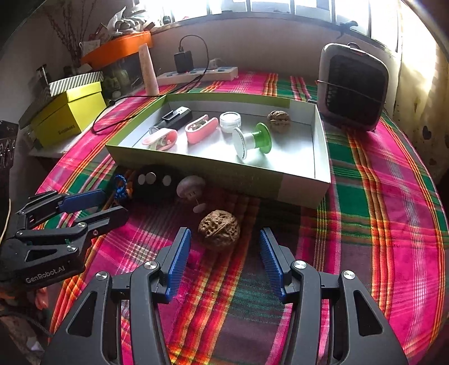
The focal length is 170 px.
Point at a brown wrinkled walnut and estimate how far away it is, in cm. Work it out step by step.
Pixel: (219, 228)
Edges: (211, 212), (227, 247)
Apparent size = √((227 − 211)² + (247 − 212)²) = 38 px
True size ≈ 2.6 cm
Distance from the camera = focal length × true size ÷ apparent size = 170 × 2.6 ÷ 38 = 11.6 cm
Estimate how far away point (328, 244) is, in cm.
11.4
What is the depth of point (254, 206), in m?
0.144
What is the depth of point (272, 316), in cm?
8.8
